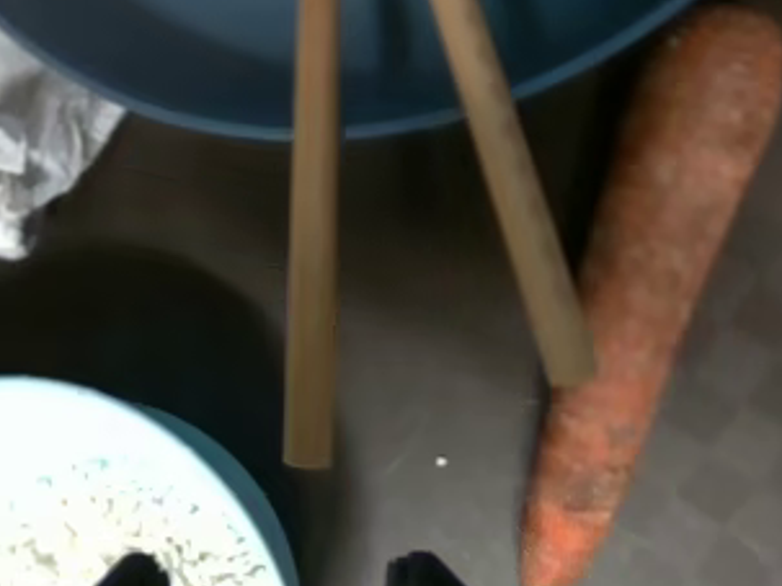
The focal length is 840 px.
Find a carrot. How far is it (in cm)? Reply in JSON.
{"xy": [703, 120], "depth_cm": 15.5}
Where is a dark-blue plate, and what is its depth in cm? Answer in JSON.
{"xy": [156, 14], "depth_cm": 20.3}
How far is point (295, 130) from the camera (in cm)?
14.6
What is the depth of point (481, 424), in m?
0.193
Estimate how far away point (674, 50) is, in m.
0.159
